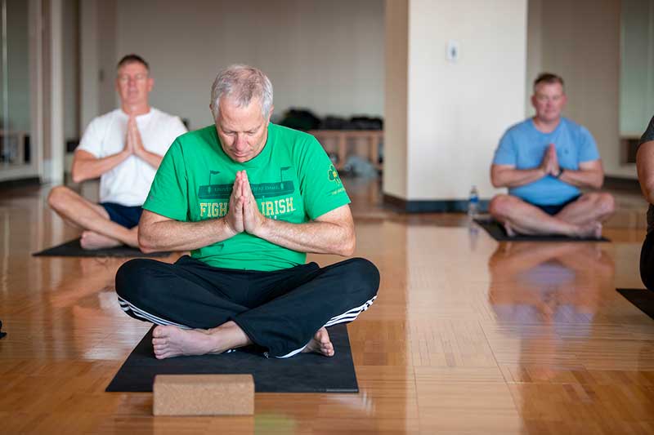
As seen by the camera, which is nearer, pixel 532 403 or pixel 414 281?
pixel 532 403

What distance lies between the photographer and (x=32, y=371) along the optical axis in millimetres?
2572

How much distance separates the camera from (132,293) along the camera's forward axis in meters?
2.56

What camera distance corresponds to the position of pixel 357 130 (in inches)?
480

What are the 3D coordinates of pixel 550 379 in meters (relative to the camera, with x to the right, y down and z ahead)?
(0.66, 0.47, 2.54)

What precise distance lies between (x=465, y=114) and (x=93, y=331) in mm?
4761

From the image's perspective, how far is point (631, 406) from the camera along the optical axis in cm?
231

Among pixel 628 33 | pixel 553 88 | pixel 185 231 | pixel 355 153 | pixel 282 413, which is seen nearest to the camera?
pixel 282 413

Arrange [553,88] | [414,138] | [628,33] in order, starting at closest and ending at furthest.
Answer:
[553,88] → [414,138] → [628,33]

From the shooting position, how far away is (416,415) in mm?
2225

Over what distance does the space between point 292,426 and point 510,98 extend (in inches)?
218

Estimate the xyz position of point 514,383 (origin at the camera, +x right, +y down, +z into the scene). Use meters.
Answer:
(0.54, 0.48, 2.50)

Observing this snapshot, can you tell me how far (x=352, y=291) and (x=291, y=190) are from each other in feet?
1.25

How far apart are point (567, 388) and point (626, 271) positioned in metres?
2.06

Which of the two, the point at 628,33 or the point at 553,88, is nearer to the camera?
the point at 553,88

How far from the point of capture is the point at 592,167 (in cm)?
536

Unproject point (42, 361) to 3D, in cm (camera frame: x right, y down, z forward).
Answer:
(-88, 45, 268)

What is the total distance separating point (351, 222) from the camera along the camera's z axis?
9.03ft

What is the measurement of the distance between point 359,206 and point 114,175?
127 inches

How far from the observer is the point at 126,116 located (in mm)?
4727

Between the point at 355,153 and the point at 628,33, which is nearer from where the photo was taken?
the point at 628,33

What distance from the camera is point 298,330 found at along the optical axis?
2.53m

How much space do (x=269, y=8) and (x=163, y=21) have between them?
1.60 meters
